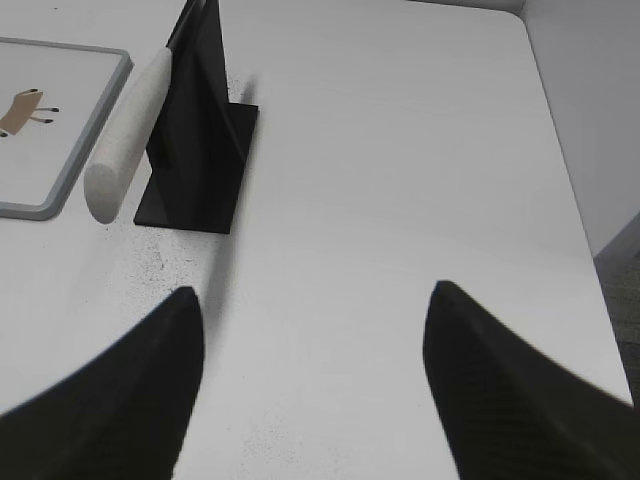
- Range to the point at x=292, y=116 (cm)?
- 48.6 cm
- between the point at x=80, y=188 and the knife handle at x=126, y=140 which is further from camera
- The point at x=80, y=188
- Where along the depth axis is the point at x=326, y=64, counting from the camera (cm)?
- 53.7 cm
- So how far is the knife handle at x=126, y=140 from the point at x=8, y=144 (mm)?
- 246 mm
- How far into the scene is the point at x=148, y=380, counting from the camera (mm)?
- 83 mm
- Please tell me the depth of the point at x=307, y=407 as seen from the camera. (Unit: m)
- 0.325 m
